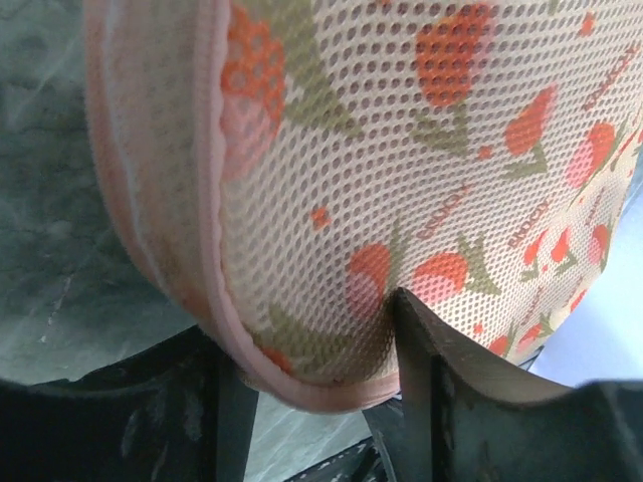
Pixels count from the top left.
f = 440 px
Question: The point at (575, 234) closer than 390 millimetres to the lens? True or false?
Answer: true

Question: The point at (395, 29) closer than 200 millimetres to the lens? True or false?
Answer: true

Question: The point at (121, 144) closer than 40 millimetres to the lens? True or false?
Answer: false

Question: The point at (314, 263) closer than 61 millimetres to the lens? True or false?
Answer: false

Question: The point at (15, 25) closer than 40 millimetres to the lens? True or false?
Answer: false

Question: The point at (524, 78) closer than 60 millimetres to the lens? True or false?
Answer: false

